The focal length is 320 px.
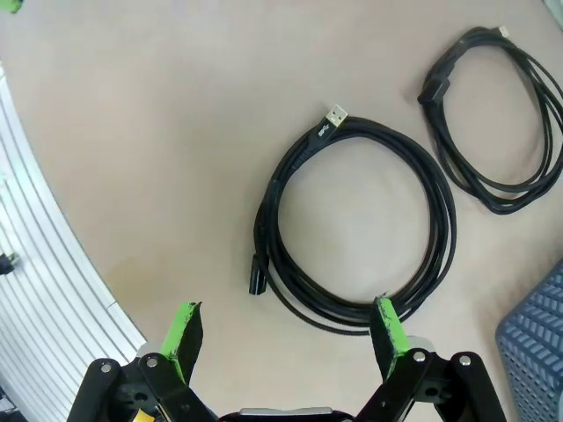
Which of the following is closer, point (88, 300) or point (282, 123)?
point (282, 123)

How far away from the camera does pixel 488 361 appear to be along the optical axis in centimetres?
26.8

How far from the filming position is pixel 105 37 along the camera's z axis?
245 mm

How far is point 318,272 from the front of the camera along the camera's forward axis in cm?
26.1

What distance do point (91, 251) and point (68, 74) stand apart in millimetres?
183

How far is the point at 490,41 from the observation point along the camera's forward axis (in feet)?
0.732

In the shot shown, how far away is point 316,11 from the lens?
9.48 inches

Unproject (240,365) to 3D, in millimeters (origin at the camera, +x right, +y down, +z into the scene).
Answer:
(-38, 137, 272)

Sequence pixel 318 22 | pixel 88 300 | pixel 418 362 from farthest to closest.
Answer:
pixel 88 300
pixel 318 22
pixel 418 362

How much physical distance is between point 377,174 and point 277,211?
0.289 feet

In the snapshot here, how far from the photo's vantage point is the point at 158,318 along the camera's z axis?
0.269 metres

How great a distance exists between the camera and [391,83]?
0.806 ft

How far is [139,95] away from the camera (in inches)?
9.87

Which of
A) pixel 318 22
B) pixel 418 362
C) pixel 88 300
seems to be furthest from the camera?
pixel 88 300

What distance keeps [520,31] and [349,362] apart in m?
0.397

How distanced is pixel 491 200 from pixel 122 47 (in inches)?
14.57

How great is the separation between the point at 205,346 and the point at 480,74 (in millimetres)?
368

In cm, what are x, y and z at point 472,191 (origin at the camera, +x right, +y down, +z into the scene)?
(17.0, -2.4, 24.8)

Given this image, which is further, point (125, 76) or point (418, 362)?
point (125, 76)

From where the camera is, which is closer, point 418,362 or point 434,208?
point 418,362

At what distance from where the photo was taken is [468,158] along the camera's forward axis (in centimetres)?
25.0

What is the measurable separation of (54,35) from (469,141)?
0.441 m

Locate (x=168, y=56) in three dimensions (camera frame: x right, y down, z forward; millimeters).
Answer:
(-101, -144, 247)
